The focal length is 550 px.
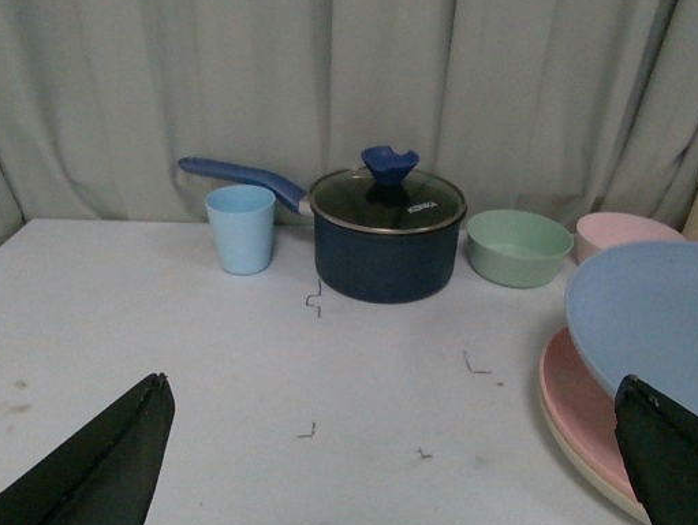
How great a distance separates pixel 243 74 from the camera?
23.35 inches

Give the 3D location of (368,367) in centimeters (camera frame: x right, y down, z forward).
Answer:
(1.7, 9.5, 49.5)

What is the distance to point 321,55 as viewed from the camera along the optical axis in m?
0.59

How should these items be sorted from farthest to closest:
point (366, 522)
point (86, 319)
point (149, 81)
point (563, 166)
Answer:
point (563, 166)
point (149, 81)
point (86, 319)
point (366, 522)

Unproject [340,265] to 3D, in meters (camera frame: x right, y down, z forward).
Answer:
(-0.009, 0.004, 0.572)

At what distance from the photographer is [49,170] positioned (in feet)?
2.16

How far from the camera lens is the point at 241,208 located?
0.62 meters

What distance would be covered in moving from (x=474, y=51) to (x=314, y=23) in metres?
0.17

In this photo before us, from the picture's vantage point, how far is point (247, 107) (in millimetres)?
616

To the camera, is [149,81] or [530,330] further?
[149,81]

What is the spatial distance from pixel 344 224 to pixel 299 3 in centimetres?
23.3

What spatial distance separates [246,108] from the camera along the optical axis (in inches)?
24.22

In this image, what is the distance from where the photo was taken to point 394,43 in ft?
1.89

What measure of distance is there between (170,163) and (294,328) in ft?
0.90

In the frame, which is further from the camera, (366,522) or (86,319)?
(86,319)

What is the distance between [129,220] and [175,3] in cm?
29.1

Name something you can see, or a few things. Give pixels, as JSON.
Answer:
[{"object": "blue plate", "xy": [689, 326]}]

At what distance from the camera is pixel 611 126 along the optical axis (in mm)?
619
